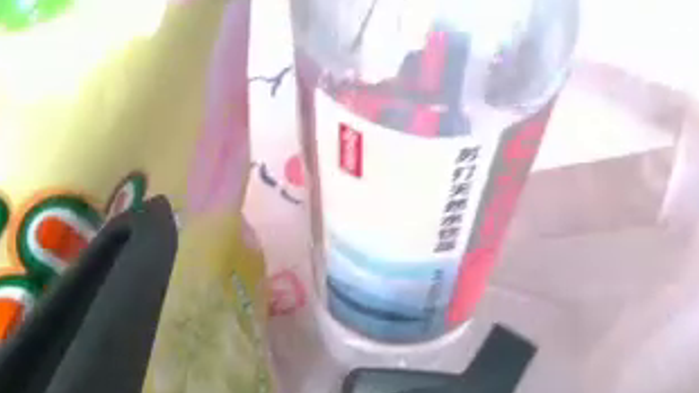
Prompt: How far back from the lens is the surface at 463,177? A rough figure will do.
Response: About 146 mm.

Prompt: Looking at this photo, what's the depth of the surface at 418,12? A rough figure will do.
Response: About 116 mm.

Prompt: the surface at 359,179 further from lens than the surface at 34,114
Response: Yes.

